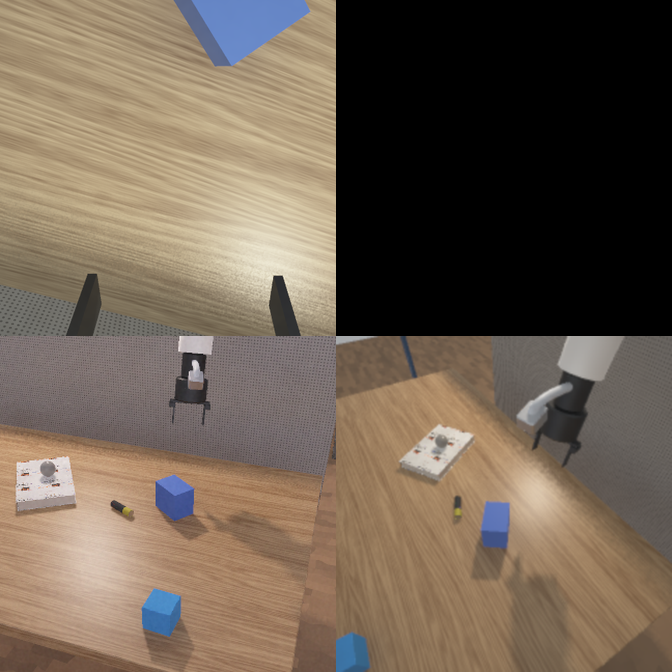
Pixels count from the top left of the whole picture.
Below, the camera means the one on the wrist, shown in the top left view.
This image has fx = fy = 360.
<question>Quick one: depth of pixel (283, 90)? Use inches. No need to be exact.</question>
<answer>11 in</answer>
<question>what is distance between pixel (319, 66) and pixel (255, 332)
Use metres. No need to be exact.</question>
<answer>0.26 m</answer>
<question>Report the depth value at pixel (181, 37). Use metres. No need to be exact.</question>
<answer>0.28 m</answer>
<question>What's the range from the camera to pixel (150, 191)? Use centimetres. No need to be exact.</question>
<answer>31 cm</answer>
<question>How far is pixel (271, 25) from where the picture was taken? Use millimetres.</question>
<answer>210 mm</answer>
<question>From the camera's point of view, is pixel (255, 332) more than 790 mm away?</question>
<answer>nope</answer>
